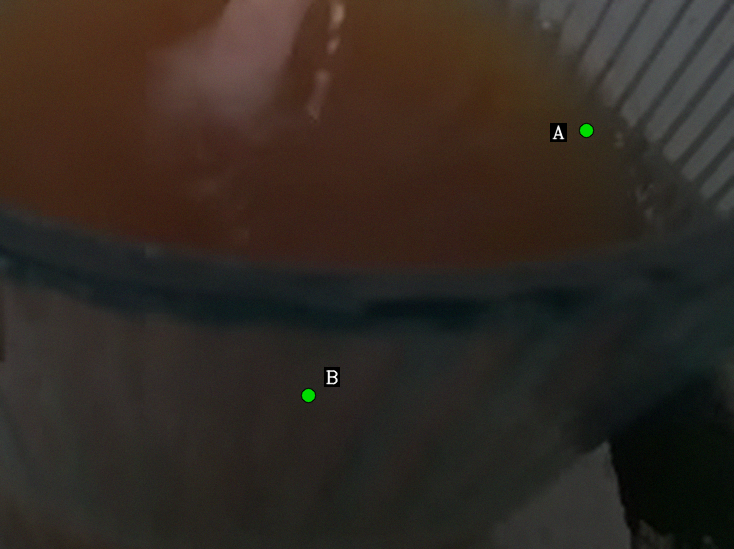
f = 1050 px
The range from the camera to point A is 4.9 inches.
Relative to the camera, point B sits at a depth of 2.3 inches.
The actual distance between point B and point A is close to 3.0 inches.
